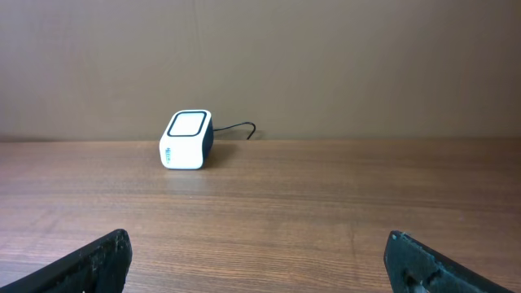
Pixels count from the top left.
The separation between the fingertips and the small white box-shaped scanner at x=187, y=139 measures 17.5 inches.
